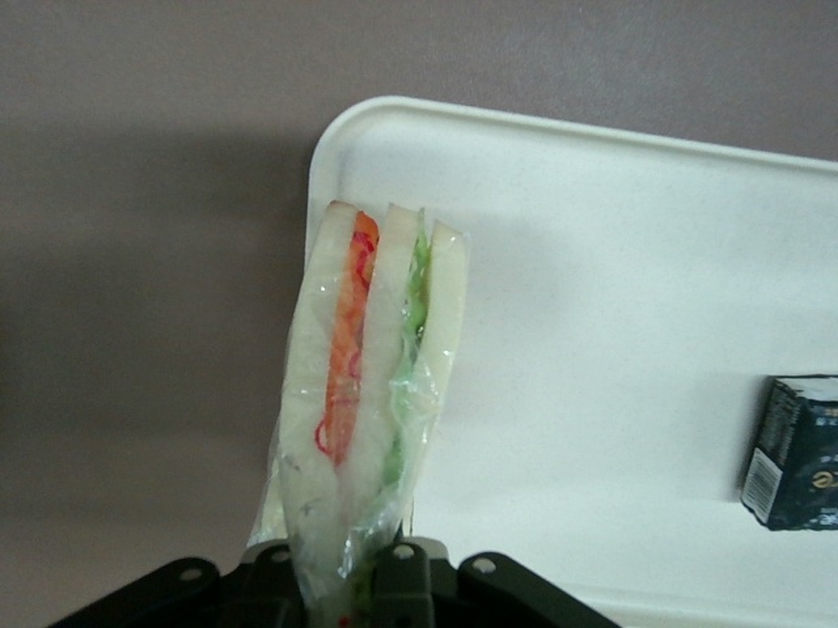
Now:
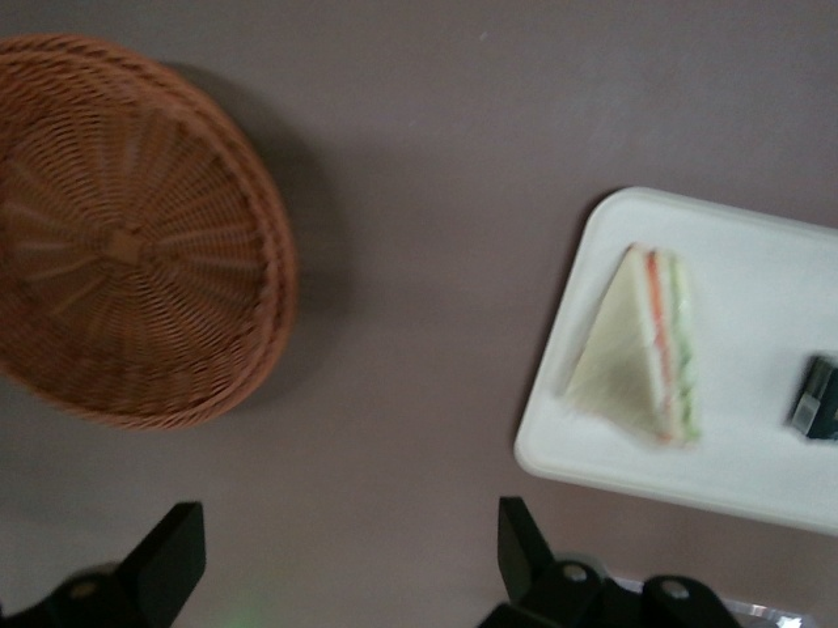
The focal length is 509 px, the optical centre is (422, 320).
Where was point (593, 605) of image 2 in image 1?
on the gripper
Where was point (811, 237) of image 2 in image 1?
[738, 175]
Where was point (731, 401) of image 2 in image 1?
[638, 467]
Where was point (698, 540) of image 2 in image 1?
out of view
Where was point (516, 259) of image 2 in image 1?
[223, 250]
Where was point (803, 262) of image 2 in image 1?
[730, 222]
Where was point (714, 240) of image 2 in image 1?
[564, 190]
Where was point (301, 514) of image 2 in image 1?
out of view
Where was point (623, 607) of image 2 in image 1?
on the gripper
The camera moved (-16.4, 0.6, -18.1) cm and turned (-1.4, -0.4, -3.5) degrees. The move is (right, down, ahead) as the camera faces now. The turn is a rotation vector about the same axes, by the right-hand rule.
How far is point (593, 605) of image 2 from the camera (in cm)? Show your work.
Same point in image 1: it moves with the camera, so can't triangulate
Depth ≈ 9.6 cm
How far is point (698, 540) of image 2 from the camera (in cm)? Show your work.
Same point in image 1: out of view, so can't triangulate
Depth ≈ 50.6 cm
